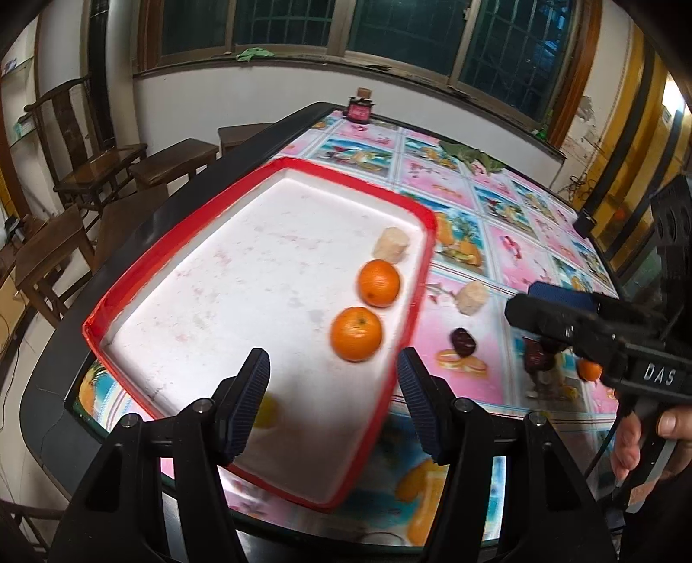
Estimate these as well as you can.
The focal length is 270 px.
The surface at (x=389, y=278) sits 19.7 cm from the camera.
A straight line from the surface at (x=124, y=178) to the surface at (x=389, y=278) would be 143.7 cm long.
The surface at (x=464, y=254) is at a depth of 29.1 cm.
The distance between the lens and the surface at (x=398, y=95) is 105.7 cm.
